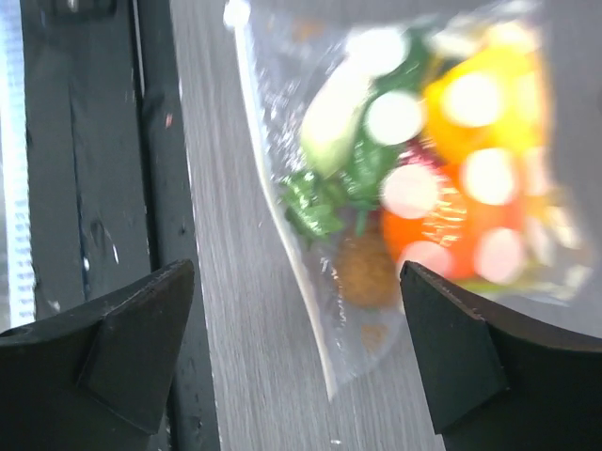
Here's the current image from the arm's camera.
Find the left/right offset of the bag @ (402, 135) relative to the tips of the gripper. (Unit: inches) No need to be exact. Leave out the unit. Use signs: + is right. 2
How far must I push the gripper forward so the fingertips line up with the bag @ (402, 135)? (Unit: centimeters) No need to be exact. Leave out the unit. 8
